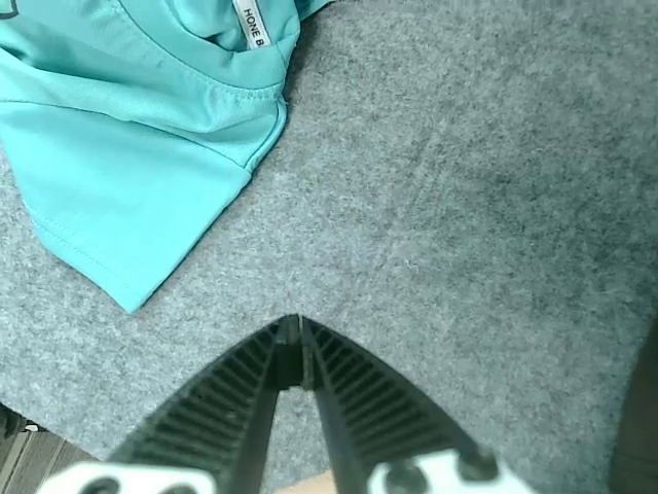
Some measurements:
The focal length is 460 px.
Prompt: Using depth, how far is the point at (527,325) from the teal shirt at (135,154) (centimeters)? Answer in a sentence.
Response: I get 22.0 centimeters.

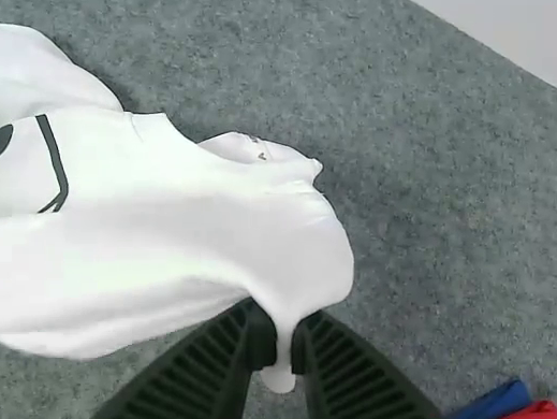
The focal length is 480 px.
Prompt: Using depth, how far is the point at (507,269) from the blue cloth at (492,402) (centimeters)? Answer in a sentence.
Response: I get 10.2 centimeters.

